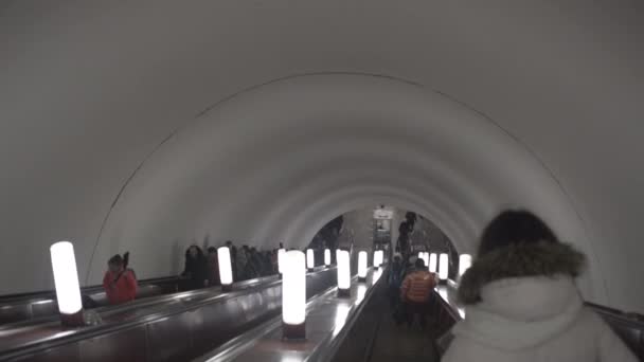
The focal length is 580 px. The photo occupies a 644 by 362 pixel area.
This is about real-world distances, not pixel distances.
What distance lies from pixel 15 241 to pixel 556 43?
7.32m

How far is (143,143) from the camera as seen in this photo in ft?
31.1

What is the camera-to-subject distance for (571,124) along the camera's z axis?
6.31 metres

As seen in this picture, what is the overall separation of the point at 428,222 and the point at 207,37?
103ft

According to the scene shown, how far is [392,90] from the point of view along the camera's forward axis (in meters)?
9.16

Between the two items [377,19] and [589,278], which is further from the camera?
[589,278]

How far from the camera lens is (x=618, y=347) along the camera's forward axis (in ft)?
7.23

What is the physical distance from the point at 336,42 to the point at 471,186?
6.48 meters

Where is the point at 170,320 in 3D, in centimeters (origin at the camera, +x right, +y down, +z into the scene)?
(-188, 172, 721)

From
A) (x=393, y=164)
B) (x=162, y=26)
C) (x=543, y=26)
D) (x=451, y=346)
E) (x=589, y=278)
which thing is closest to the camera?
(x=451, y=346)

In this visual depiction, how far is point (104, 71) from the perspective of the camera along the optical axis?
22.2 feet

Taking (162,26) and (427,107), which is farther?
(427,107)

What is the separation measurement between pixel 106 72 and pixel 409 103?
4.75 m

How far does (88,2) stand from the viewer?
541 cm

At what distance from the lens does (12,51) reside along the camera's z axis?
5480 mm

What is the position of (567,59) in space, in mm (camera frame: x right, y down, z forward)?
(2290, -1133, 5438)

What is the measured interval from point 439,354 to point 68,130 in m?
7.87

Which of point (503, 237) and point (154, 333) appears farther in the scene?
point (154, 333)

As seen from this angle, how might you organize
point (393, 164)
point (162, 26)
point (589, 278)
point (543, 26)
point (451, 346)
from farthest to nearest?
1. point (393, 164)
2. point (589, 278)
3. point (162, 26)
4. point (543, 26)
5. point (451, 346)

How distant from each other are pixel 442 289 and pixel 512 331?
45.1 feet

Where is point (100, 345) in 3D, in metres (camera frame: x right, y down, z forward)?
(-2.14, 1.59, 5.62)

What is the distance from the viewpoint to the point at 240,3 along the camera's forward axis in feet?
20.4

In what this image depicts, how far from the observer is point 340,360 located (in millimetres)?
6969
